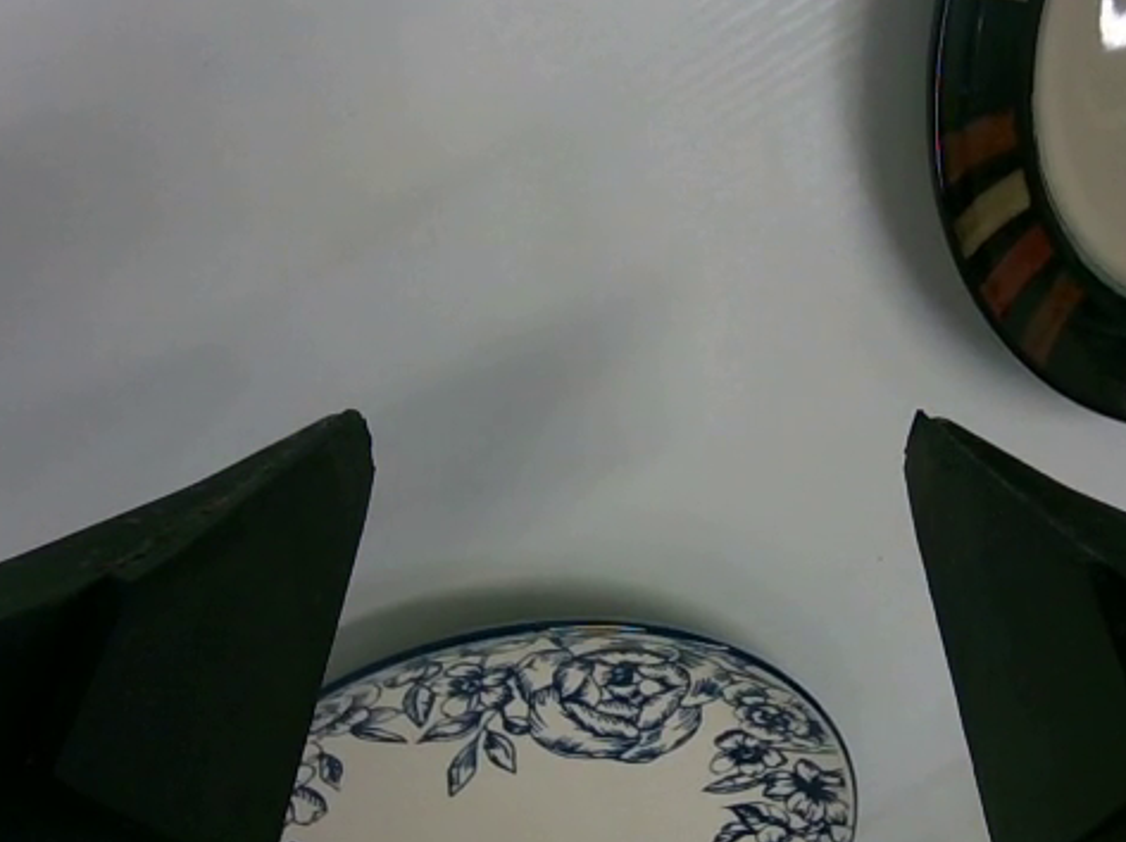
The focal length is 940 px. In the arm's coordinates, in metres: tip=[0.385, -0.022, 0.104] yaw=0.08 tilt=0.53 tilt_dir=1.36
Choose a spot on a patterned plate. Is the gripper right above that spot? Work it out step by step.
Patterned plate: at (570, 755)
Where the gripper would land: (587, 264)
Error right in the picture ~ -0.012 m
Error up in the picture ~ -0.163 m
Picture right, in the arm's axes = (cos(yaw), sin(yaw)) = (cos(0.08), sin(0.08)) = (0.997, 0.080)
Picture up, in the arm's axes = (-sin(yaw), cos(yaw)) = (-0.080, 0.997)
Move = error right * picture right + error up * picture up = -0.012 * (0.997, 0.080) + (-0.163) * (-0.080, 0.997) = (0.001, -0.163) m
New position = tip + move = (0.385, -0.022) + (0.001, -0.163) = (0.386, -0.185) m
Length of the move = sqrt(0.001**2 + (-0.163)**2) = 0.163 m
Lined up (within 0.02 m)? 0.163 >= 0.02, so no
